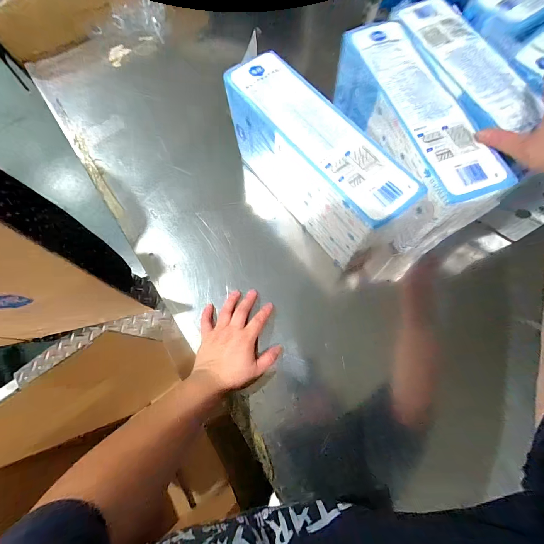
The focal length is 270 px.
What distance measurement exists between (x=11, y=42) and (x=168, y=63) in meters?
0.353

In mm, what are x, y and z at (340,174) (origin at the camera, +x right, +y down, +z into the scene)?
(83, -118, 329)

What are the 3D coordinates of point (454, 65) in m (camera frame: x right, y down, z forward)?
(0.258, -0.290, 0.380)

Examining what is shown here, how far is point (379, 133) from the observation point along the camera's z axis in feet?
1.302

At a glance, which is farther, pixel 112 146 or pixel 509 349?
pixel 112 146

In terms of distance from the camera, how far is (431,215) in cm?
35.0

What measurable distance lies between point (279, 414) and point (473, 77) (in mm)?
543

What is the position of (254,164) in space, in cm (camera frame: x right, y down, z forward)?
(-3.1, -19.4, 48.7)

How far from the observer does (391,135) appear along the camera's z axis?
0.375 m

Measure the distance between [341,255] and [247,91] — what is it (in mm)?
270

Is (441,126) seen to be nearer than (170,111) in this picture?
Yes

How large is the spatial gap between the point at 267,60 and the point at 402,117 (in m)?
0.211

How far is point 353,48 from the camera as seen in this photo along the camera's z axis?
16.16 inches

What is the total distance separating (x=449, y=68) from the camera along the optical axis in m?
0.382

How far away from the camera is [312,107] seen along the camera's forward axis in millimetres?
361

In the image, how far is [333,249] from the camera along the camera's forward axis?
432 millimetres

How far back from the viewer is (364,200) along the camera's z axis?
0.319m

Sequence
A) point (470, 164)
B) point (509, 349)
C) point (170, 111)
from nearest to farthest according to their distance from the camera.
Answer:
point (470, 164) < point (509, 349) < point (170, 111)

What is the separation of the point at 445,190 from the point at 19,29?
3.069 ft

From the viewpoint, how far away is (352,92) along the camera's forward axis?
1.436 ft

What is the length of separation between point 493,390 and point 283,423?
32.8cm

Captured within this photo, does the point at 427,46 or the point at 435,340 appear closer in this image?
the point at 427,46

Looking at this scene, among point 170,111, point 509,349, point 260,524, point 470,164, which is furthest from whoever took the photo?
point 170,111
